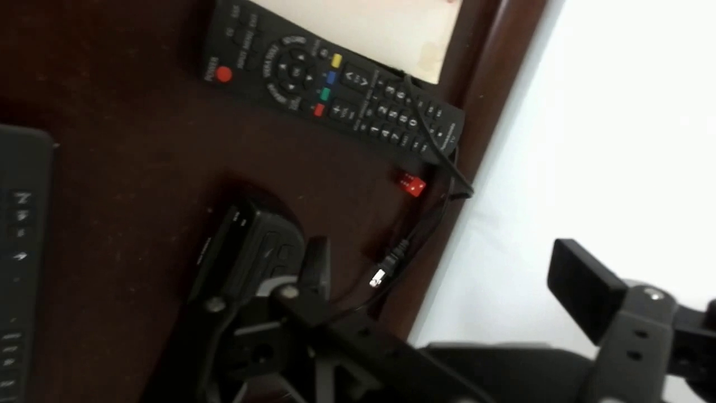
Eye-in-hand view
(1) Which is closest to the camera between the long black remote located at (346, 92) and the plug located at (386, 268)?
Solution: The long black remote
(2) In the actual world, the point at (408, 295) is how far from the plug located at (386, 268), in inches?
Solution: 1.9 inches
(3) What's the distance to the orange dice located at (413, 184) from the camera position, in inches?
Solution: 14.5 inches
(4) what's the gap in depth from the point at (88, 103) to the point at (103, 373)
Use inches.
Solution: 2.6 inches
